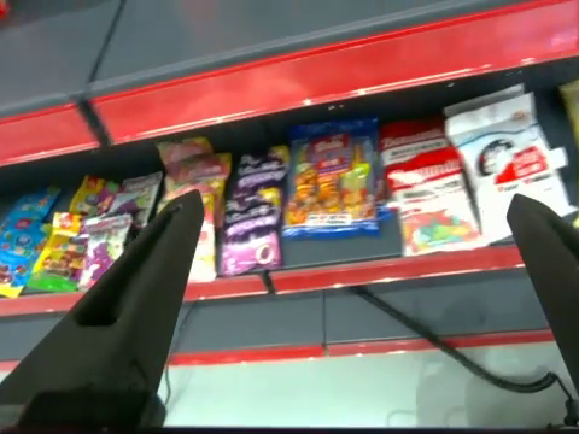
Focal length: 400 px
Determine the physical width of the lower-shelf snack bags. Roughly is fine. Tell me briefly.
Best guess: 161 mm.
